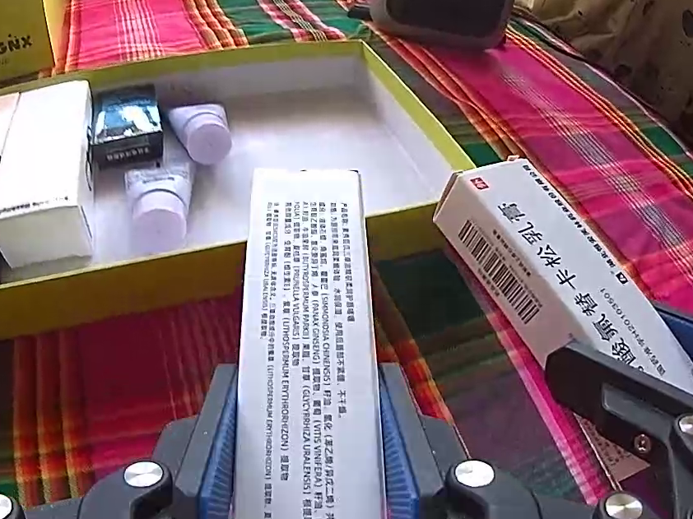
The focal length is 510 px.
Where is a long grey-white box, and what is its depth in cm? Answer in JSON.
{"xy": [310, 409], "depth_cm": 10.5}
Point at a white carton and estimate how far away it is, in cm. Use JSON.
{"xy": [43, 178], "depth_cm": 19.4}
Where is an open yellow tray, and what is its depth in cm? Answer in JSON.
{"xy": [150, 281], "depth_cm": 18.1}
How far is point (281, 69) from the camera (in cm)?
29.8
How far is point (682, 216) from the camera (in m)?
0.272
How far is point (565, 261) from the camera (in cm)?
13.3
